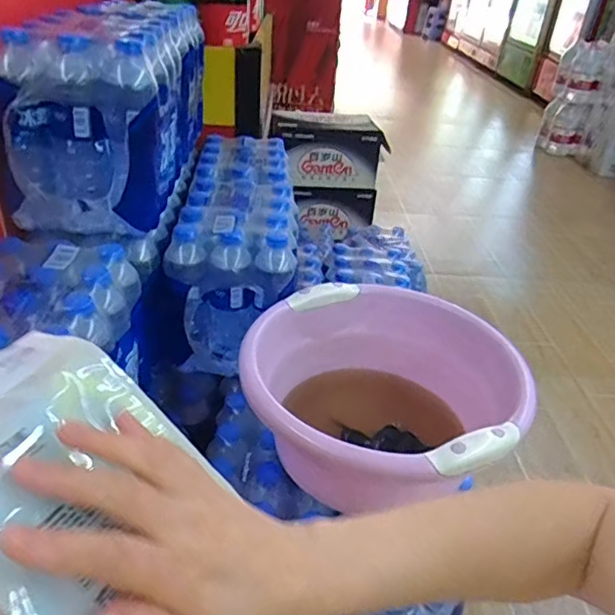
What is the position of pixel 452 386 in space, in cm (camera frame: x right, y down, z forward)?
(20.6, 11.2, 80.2)

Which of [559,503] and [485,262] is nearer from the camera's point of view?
[559,503]

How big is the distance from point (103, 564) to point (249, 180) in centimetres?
77.8

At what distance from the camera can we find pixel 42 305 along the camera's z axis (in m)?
0.581

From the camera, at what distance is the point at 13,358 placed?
0.322 meters

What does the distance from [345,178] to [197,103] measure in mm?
833

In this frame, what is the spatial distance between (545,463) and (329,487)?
1004mm

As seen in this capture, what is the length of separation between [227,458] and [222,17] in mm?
805

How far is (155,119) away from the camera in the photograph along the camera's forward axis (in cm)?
69.6

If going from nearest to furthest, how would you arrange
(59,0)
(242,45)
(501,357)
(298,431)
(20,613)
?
(20,613)
(298,431)
(501,357)
(59,0)
(242,45)

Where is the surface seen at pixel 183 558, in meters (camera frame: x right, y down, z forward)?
(-0.058, 0.117, 0.259)

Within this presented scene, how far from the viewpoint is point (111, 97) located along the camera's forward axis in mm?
634

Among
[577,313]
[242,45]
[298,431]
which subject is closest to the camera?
[298,431]

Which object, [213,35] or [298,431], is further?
[213,35]

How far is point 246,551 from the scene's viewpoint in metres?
0.282

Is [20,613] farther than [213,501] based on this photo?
No

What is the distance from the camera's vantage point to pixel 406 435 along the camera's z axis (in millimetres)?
749

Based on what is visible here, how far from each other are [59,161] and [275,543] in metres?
0.551

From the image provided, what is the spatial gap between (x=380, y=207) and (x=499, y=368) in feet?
6.693

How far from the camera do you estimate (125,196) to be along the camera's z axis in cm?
69.5

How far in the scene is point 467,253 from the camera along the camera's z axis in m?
2.403

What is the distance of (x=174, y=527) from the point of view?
0.266m

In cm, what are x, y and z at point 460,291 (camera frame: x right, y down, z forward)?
(57.8, -6.0, 213.5)
